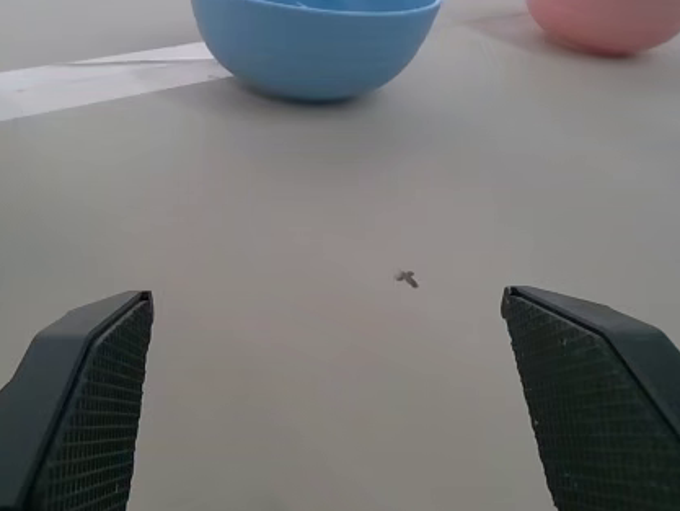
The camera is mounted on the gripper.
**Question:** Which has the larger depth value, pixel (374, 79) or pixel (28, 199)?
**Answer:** pixel (374, 79)

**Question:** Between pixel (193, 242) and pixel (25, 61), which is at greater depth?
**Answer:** pixel (25, 61)

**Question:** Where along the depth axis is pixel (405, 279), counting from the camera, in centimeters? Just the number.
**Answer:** 22.4

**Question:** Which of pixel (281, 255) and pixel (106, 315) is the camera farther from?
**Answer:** pixel (281, 255)

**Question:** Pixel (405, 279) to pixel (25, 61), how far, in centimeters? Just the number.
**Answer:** 26.7

